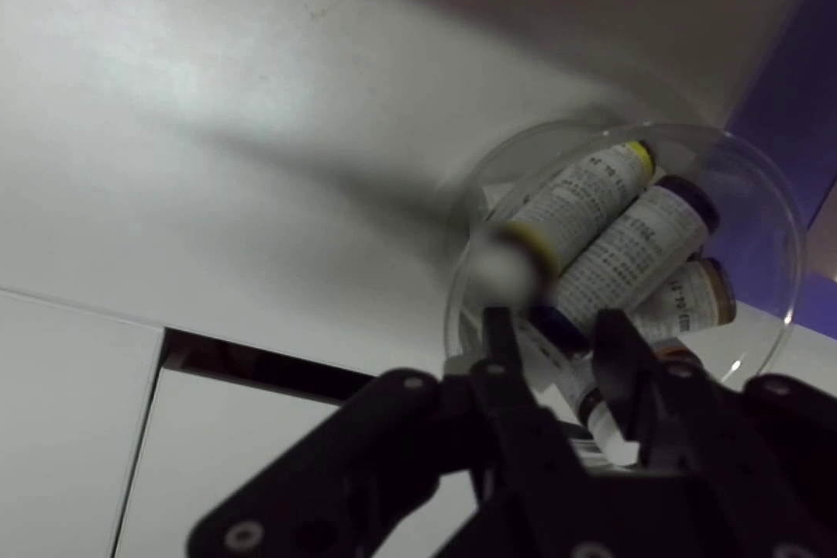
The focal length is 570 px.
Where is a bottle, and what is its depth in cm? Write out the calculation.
Position in the image: (535, 242)
Opposite edges: (537, 194), (580, 251)
Size in pixels = √((580 - 537)² + (251 - 194)²) = 71 px
Actual size ≈ 2.3 cm
Depth = focal length · actual size / size in pixels = 570 · 2.3 / 71 = 18.5 cm
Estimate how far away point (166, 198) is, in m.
0.21
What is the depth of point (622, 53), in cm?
21.4
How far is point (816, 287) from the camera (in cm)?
27.2
